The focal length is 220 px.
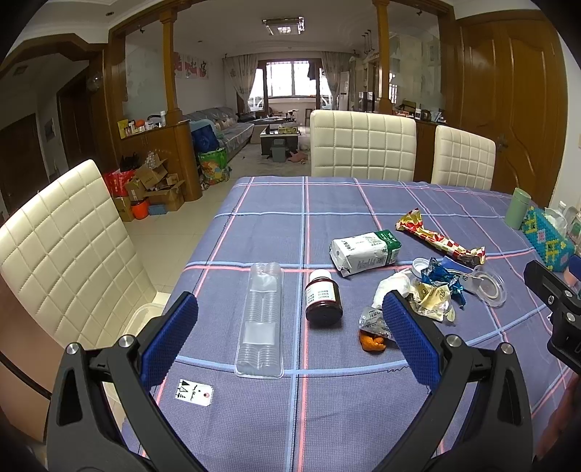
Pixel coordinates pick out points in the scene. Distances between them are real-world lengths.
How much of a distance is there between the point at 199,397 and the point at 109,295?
484 mm

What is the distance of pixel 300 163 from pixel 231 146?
1180mm

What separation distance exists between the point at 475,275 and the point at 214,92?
18.827ft

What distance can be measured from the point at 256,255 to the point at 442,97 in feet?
8.488

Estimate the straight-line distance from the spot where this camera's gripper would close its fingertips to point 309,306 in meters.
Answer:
0.127

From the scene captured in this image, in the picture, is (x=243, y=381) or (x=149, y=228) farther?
(x=149, y=228)

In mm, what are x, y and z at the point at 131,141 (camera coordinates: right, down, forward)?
(-1759, -1022, 1883)

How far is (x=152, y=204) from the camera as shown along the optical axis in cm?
209.2

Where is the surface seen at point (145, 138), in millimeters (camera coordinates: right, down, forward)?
(-1547, -1024, 1882)

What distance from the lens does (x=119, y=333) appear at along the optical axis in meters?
0.465

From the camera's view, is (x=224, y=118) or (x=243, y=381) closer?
(x=243, y=381)

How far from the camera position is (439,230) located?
41.9 cm

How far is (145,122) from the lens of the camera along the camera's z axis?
1.888 m

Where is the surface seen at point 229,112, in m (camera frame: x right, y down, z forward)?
(-1.546, -3.104, 5.019)

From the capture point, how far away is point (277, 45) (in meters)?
4.033

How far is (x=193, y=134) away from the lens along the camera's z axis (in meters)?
2.415

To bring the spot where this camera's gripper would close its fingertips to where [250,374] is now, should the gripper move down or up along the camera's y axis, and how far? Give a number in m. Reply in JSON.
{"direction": "down", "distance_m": 0.118}

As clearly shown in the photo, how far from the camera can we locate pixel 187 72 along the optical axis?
306.9 centimetres

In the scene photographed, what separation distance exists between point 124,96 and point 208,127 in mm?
1222

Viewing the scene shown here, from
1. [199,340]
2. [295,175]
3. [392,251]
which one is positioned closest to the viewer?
[199,340]

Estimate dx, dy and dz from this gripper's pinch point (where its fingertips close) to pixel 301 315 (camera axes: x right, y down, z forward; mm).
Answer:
(15, 71, 144)

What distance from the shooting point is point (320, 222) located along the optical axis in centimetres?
45.6

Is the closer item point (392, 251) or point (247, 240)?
point (392, 251)

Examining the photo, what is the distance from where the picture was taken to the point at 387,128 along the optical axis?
66.5 centimetres

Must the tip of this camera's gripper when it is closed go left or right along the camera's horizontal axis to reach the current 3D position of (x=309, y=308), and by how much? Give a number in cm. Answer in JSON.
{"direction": "right", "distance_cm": 2.3}

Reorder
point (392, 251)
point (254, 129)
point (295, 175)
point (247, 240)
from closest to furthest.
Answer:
1. point (392, 251)
2. point (247, 240)
3. point (295, 175)
4. point (254, 129)

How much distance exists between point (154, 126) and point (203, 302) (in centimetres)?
244.6
